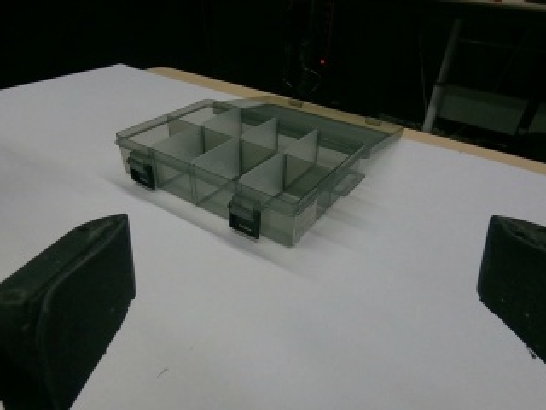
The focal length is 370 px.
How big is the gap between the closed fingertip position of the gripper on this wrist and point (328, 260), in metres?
0.165

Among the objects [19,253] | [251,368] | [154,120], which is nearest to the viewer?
[251,368]

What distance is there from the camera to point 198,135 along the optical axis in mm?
364

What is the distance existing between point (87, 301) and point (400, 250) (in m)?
0.254

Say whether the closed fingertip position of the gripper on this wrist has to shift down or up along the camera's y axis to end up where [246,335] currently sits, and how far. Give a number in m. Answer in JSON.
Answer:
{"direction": "down", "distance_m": 0.069}

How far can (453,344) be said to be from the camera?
0.216 metres

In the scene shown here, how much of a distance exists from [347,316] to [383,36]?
1773 millimetres

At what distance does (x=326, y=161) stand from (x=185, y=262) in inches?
7.28

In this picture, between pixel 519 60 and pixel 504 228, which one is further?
pixel 519 60

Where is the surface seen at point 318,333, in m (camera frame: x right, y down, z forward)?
(0.027, 0.076, 0.219)

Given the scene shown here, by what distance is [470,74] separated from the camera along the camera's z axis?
4.992 feet

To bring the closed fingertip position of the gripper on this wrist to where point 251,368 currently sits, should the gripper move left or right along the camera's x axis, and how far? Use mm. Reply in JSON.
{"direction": "left", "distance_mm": 20}

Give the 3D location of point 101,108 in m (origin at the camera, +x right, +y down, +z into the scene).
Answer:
(-0.230, -0.129, 0.495)

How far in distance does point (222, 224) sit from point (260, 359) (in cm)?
12.4

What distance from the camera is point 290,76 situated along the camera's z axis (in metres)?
1.889

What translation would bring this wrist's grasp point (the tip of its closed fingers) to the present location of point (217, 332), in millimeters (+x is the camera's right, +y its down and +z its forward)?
(-41, 68, 104)

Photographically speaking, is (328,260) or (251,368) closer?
(251,368)

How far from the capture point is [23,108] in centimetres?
48.3

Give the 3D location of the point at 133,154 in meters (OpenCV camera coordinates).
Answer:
(-0.124, -0.045, 0.329)

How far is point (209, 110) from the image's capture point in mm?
427

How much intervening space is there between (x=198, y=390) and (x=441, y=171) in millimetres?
320

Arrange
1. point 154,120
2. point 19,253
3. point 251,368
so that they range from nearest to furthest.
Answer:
point 251,368 → point 19,253 → point 154,120

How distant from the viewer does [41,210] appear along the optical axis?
0.304m

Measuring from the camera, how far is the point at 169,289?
24.2 cm

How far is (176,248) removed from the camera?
275mm

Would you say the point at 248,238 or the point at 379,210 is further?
the point at 379,210

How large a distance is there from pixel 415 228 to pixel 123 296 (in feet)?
0.894
